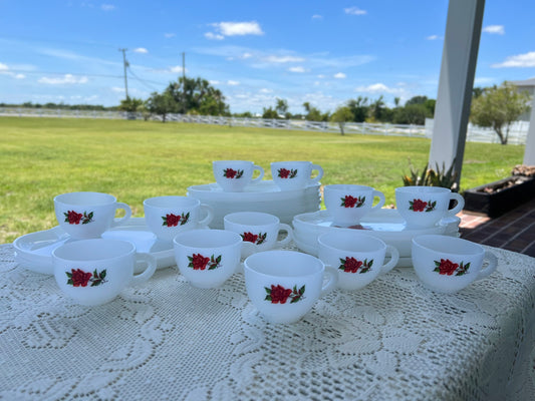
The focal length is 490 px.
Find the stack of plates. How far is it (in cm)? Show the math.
Position in the image: (370, 227)
Edge pixels: (294, 229), (457, 231)
Apparent size = √((457 − 294)² + (231 − 229)²) = 163 px
Real size ≈ 22.9 cm
Depth = focal length × real size ÷ apparent size = 490 × 22.9 ÷ 163 = 68.8 cm
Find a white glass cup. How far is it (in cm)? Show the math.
Position in the image: (98, 269)
Edge pixels: (54, 273), (156, 265)
Apparent size = √((156 − 54)² + (273 − 265)²) = 102 px
Real size ≈ 11.7 cm
Depth = focal length × real size ÷ apparent size = 490 × 11.7 ÷ 102 = 56.2 cm
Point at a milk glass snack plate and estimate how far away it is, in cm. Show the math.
Position in the image: (55, 238)
Edge pixels: (15, 250), (170, 242)
Apparent size = √((170 − 15)² + (250 − 242)²) = 155 px
Real size ≈ 21.1 cm
Depth = focal length × real size ÷ apparent size = 490 × 21.1 ÷ 155 = 66.7 cm
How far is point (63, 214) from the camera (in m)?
0.65
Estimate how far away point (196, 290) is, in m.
0.61
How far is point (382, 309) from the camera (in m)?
0.59
